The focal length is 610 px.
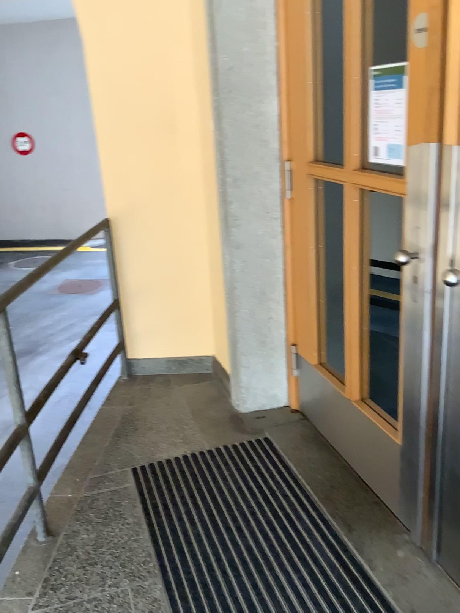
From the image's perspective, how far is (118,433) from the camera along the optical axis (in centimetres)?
295

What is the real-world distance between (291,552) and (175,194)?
1895mm

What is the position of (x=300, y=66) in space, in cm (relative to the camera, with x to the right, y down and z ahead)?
(28, -95, 238)

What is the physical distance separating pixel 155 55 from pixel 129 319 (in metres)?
1.43

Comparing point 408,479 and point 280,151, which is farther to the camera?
point 280,151

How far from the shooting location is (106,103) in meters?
3.06

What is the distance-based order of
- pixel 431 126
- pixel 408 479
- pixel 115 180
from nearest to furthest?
pixel 431 126
pixel 408 479
pixel 115 180

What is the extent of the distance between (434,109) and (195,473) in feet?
5.58

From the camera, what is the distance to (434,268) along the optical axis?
1.77 metres

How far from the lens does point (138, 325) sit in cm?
348

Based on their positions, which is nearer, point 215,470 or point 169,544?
point 169,544

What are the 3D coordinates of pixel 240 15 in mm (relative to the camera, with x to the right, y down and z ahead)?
(42, -1165, 2405)

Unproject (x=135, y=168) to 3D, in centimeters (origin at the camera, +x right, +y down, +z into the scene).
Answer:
(-50, -72, 317)

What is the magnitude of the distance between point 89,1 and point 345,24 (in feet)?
5.00

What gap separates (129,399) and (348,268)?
160 cm

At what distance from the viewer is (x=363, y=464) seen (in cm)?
245

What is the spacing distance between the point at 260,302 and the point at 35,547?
1389mm

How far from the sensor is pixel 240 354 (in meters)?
2.97

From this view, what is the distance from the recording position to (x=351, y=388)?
93.2 inches

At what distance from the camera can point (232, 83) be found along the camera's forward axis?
8.21 ft

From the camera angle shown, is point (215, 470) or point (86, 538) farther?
point (215, 470)

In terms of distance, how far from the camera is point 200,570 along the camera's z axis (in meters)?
2.04

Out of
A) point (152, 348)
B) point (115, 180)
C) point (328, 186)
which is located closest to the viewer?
point (328, 186)
